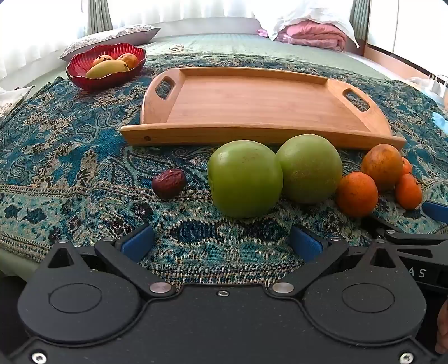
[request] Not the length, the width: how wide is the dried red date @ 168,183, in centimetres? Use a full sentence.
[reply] In reality, the dried red date @ 168,183 is 3 centimetres wide.
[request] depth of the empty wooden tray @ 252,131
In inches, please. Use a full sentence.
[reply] In camera coordinates, the empty wooden tray @ 252,131 has a depth of 8 inches.
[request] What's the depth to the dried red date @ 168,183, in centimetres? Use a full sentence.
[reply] The camera sees the dried red date @ 168,183 at a depth of 16 centimetres.
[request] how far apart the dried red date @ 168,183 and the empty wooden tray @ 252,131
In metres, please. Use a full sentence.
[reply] A string stretched from the dried red date @ 168,183 to the empty wooden tray @ 252,131 would measure 0.10 metres.
